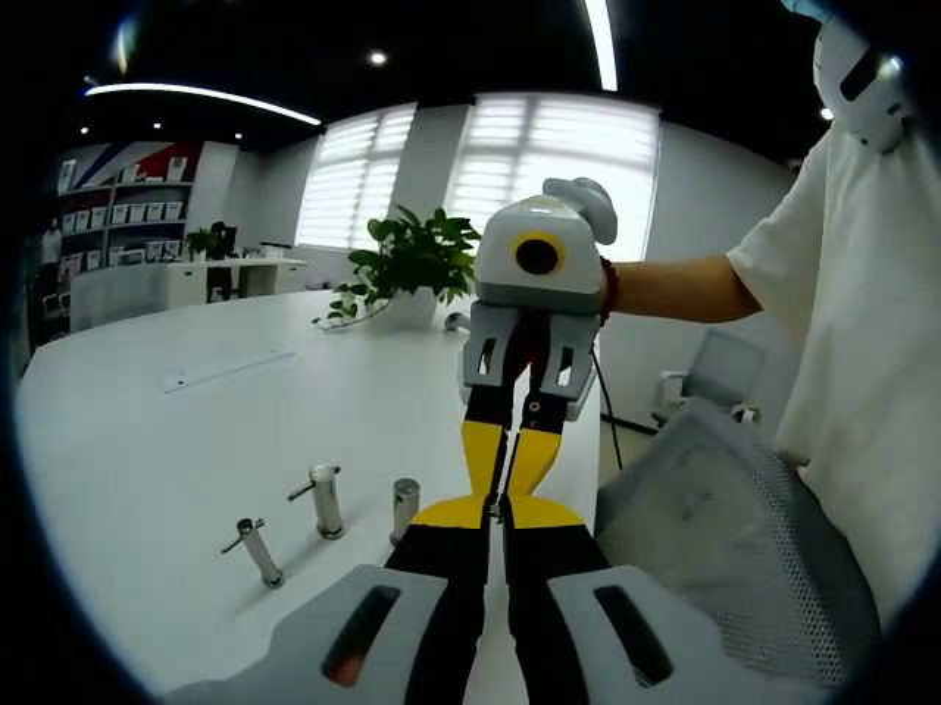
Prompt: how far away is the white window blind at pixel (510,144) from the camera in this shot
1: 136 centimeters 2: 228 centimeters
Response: 2

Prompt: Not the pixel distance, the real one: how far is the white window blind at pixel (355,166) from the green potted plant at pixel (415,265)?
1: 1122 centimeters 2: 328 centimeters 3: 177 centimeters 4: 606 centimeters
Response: 2

